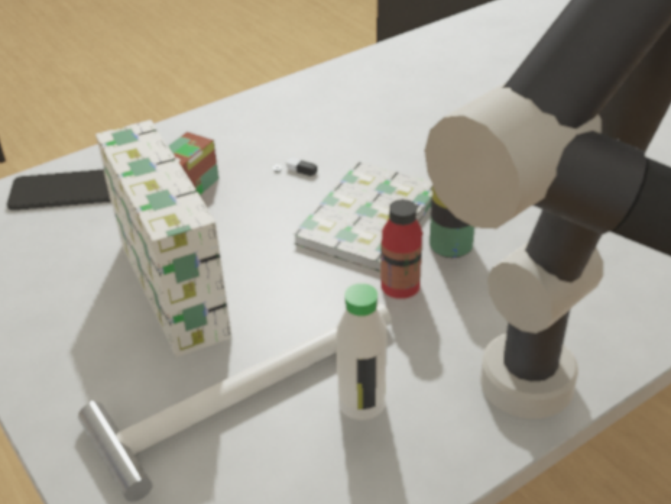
I'm trying to figure out if the surface at <245, 209> or the box at <167, 236> is closer to the camera. Which? box at <167, 236>
What depth would a depth sensor at the camera report for the surface at <511, 119> in metres? Number only. 0.479
The phone at <58, 190> — depth in metres? Number only. 1.144
Can you see whether the hammer at <193, 410> or the surface at <208, 168> is farther from the camera? surface at <208, 168>
does the camera sit more than 0.5 meters from the surface at <308, 222>
Return a boolean. True
